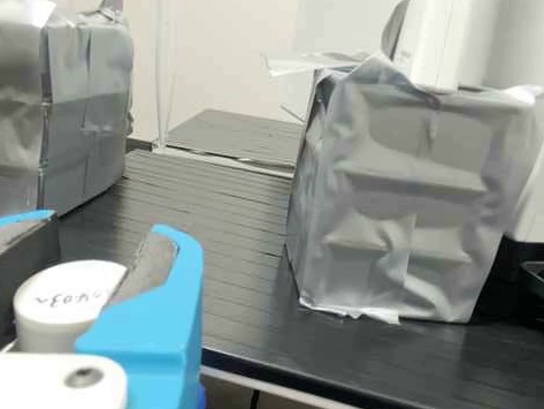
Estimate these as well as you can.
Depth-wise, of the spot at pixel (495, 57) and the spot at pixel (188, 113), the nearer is the spot at pixel (495, 57).
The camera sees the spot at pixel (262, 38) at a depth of 100.7 centimeters.
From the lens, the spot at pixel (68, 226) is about 29.4 centimeters away.
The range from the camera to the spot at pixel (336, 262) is 24.4 centimeters.
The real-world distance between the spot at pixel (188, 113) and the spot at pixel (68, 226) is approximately 81.8 centimeters.
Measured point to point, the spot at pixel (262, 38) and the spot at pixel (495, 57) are 78.6 centimeters apart.
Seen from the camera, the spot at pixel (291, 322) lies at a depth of 23.7 centimeters.
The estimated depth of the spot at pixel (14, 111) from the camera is 26.0 centimeters.
